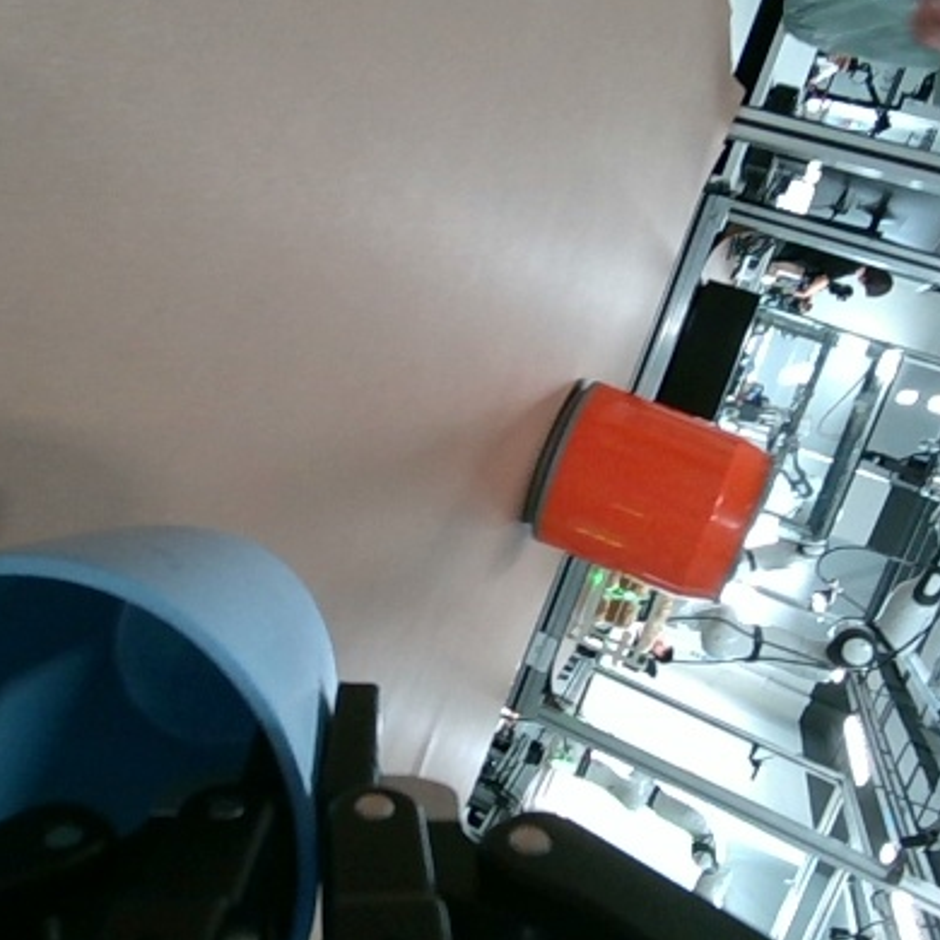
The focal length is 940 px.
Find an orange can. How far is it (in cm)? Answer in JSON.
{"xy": [644, 492], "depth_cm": 88.3}
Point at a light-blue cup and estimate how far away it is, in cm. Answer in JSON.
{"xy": [102, 673], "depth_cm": 21.7}
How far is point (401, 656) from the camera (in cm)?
67.9
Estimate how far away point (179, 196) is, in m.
0.24
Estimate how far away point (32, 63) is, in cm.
18.5
